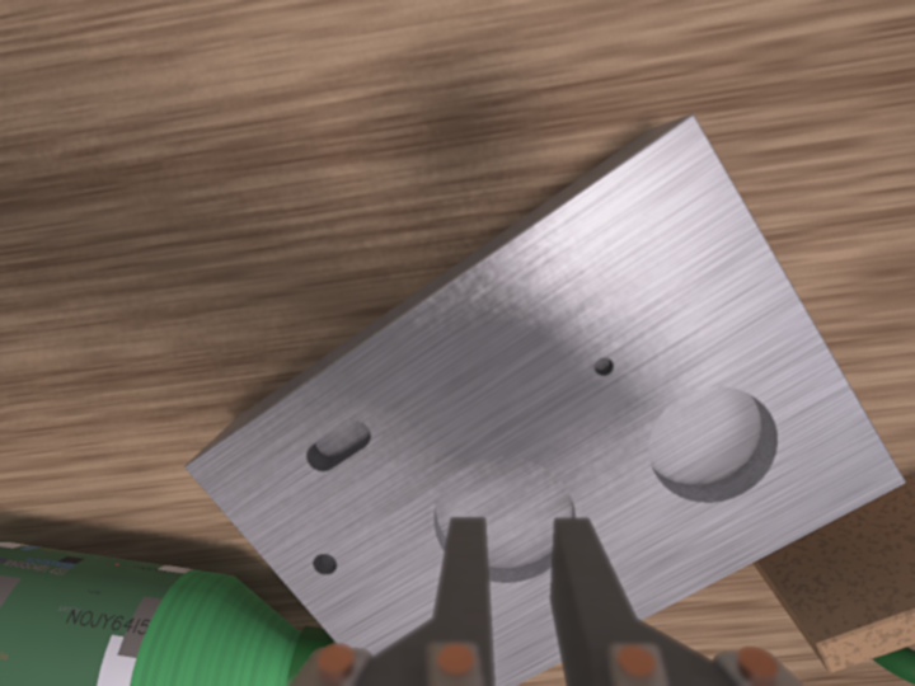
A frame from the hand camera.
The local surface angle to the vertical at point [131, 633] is 37°.
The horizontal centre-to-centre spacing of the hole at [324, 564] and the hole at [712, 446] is 131 millimetres.
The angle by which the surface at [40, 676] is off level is 19°.
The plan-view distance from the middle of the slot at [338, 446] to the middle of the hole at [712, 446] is 116 millimetres.
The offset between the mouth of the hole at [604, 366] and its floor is 6 millimetres.
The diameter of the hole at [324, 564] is 8 millimetres.
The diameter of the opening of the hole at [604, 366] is 6 millimetres.
